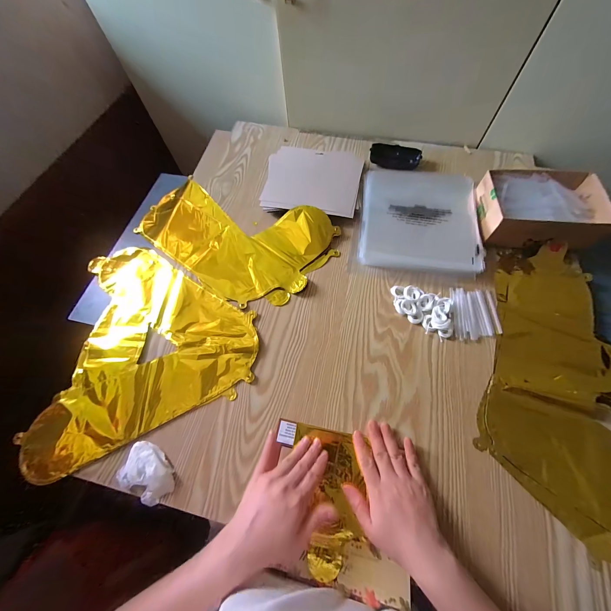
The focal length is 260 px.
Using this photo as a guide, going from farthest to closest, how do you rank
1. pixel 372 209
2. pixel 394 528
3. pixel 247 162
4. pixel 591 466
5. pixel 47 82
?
pixel 47 82, pixel 247 162, pixel 372 209, pixel 591 466, pixel 394 528

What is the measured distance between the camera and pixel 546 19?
0.442 metres

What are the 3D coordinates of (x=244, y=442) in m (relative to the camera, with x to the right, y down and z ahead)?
(-0.089, 0.200, 0.383)

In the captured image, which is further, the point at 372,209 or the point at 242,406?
the point at 372,209

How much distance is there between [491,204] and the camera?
469 millimetres

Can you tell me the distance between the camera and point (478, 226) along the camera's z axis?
49.5cm

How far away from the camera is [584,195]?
1.585 ft

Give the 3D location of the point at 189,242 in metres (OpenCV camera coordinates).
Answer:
(-0.245, -0.132, 0.553)

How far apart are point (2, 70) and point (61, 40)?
193 millimetres

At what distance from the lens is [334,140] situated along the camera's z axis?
2.166ft

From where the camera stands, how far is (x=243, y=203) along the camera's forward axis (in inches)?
23.37

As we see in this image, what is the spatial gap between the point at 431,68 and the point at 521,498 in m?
0.785

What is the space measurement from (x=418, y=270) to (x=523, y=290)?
0.592 ft

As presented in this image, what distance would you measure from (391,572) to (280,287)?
0.418 m

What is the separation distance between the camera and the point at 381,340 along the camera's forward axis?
0.438 meters

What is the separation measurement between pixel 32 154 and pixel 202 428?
94.9 centimetres

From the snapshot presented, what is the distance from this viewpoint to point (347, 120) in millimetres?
651

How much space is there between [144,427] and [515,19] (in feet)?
3.024

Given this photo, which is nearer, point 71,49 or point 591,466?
point 591,466

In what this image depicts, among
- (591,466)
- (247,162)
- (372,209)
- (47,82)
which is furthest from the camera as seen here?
(47,82)

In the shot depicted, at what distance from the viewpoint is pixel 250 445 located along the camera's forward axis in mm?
380

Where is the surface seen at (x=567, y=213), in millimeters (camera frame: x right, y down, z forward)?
(454, -159, 454)

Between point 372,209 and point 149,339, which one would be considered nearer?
point 149,339
